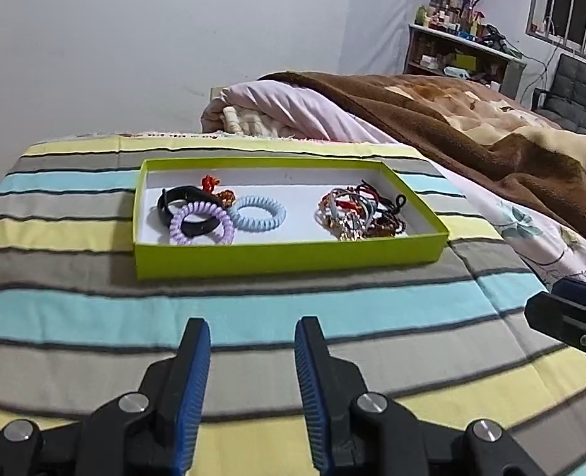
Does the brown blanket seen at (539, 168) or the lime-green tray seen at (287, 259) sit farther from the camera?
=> brown blanket
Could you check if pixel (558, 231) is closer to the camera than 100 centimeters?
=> yep
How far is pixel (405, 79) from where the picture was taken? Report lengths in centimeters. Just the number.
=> 111.8
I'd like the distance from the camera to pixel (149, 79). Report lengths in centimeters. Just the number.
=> 126.3
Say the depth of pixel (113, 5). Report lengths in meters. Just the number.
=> 1.014
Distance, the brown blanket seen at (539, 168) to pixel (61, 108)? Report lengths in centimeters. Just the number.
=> 138.9
